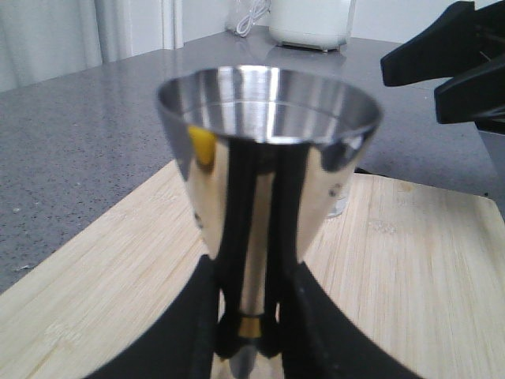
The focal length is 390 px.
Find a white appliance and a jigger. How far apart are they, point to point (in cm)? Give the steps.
White appliance: pixel (312, 24), depth ≈ 94.3 cm
Jigger: pixel (269, 141), depth ≈ 6.3 cm
Difference across the image ≈ 38.2 cm
Depth difference = 94.3 − 6.3 = 88.0 cm
Distance = √(difference across the image² + depth difference²) = √(38.2² + 88.0²) = 95.9 cm
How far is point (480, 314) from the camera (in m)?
0.217
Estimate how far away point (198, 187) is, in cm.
7.6
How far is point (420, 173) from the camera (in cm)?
41.6
